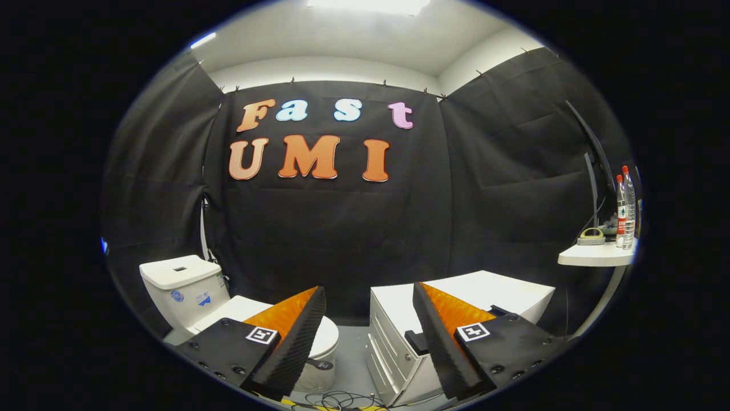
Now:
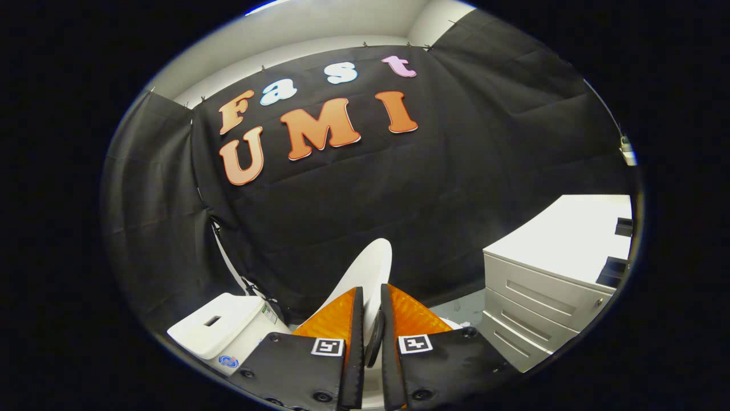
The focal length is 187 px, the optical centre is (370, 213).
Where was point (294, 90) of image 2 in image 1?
[305, 115]
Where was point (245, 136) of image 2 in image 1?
[254, 141]
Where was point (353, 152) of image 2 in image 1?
[327, 186]
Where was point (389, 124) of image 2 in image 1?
[364, 171]
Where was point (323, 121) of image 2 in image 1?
[314, 153]
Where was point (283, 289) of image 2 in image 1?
[237, 271]
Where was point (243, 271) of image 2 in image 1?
[212, 245]
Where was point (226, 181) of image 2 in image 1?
[226, 171]
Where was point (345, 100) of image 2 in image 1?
[338, 139]
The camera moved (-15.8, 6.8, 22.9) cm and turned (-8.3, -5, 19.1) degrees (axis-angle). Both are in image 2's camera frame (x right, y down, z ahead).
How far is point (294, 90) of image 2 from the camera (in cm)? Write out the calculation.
Same point in image 1: (305, 115)
Lens distortion: too large to triangulate
Estimated depth ≈ 79.1 cm
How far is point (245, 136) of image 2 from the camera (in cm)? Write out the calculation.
Same point in image 1: (254, 141)
Lens distortion: too large to triangulate
Estimated depth ≈ 80.0 cm
